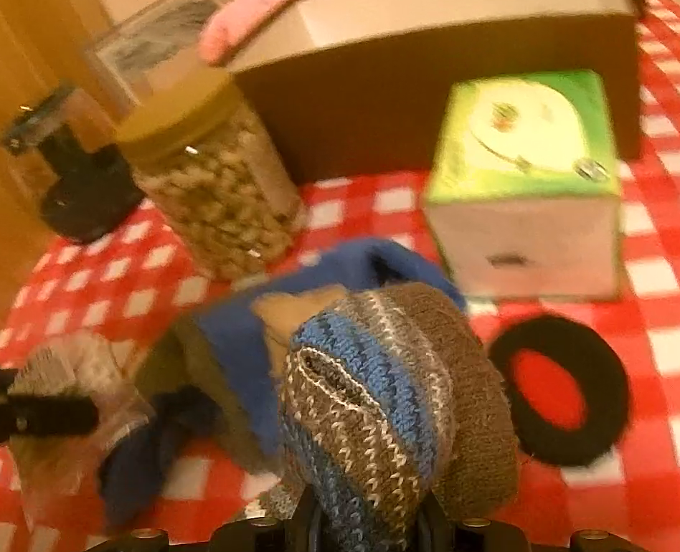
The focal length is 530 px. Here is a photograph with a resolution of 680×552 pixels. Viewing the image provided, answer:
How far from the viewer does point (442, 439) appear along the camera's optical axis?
0.12 metres

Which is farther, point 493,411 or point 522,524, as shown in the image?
point 522,524

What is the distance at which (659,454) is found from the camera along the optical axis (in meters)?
0.20

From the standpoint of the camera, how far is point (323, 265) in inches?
12.68

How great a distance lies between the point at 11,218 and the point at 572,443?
625 mm

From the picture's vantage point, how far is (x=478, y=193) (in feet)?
0.82

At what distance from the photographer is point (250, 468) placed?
27.5cm

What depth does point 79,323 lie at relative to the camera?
0.46 m

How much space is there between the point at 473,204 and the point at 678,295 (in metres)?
0.13

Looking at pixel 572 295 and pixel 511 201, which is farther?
pixel 572 295

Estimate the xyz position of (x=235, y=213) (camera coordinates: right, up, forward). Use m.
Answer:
(-0.073, 0.046, 0.376)

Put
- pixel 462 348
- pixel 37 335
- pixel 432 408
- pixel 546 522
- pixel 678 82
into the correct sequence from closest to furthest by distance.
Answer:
1. pixel 432 408
2. pixel 462 348
3. pixel 546 522
4. pixel 678 82
5. pixel 37 335

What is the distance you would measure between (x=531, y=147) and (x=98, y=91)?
67.3 centimetres

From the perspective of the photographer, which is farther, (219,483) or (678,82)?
(678,82)

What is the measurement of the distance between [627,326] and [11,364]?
524 millimetres

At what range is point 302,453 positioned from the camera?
124mm

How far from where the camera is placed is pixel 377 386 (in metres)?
0.13

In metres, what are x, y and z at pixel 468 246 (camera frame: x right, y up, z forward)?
(0.067, 0.016, 0.278)

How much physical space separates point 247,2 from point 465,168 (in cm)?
48.5

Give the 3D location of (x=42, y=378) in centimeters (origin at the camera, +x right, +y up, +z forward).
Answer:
(-14.1, -4.3, 22.3)

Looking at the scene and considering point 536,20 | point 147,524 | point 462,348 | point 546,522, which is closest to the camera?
point 462,348

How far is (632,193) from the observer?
0.33 metres

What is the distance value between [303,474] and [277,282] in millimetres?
214
